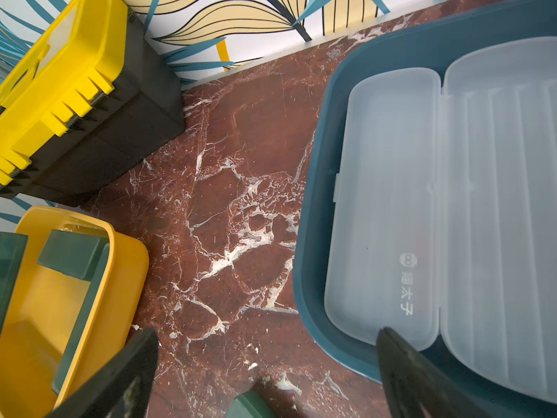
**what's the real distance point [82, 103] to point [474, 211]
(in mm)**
434 mm

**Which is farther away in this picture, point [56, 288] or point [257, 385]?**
point [56, 288]

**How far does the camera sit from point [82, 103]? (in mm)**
296 mm

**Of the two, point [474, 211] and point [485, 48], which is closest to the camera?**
point [474, 211]

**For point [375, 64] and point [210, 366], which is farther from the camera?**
point [210, 366]

